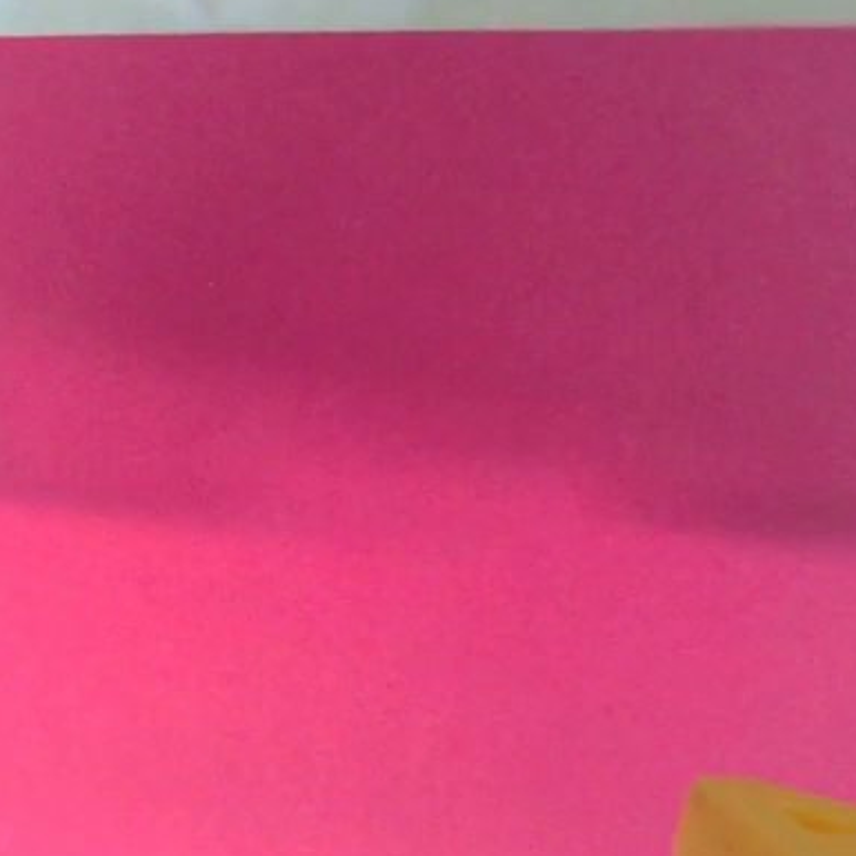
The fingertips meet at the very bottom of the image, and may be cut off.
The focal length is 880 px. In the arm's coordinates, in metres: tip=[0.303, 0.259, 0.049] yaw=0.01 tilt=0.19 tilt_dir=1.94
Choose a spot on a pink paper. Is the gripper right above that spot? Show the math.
Pink paper: pixel (305, 468)
Where the gripper would land: (319, 647)
Gap right in the picture ≈ -0.003 m
Gap up in the picture ≈ 0.028 m
Picture right, in the arm's axes = (cos(yaw), sin(yaw)) = (cos(0.01), sin(0.01)) = (1.000, 0.010)
Picture up, in the arm's axes = (-sin(yaw), cos(yaw)) = (-0.010, 1.000)
Move = gap right × picture right + gap up × picture up = -0.003 × (1.000, 0.010) + 0.028 × (-0.010, 1.000) = (-0.003, 0.028) m
Target = tip + move = (0.303, 0.259) + (-0.003, 0.028) = (0.300, 0.287) m
Length of the move = √((-0.003)² + 0.028²) = 0.028 m
Lined up (within 0.02 m)? 0.028 ≥ 0.02, so no
